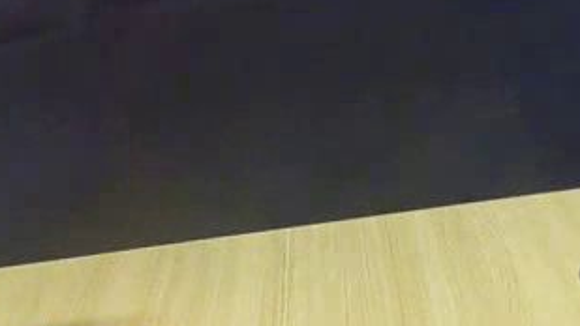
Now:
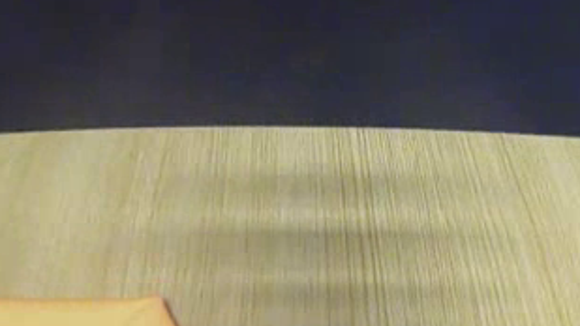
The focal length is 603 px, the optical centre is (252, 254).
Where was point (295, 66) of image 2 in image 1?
[235, 197]
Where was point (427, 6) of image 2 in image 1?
[290, 151]
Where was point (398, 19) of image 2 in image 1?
[279, 161]
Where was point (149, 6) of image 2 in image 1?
[146, 175]
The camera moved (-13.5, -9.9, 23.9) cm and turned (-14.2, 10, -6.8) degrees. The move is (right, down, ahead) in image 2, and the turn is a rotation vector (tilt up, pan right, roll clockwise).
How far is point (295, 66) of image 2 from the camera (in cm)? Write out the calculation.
Same point in image 1: (235, 197)
Lens distortion: too large to triangulate
Depth ≈ 35.6 cm
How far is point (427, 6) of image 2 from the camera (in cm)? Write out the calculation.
Same point in image 1: (290, 151)
Lens distortion: too large to triangulate
Depth ≈ 29.8 cm
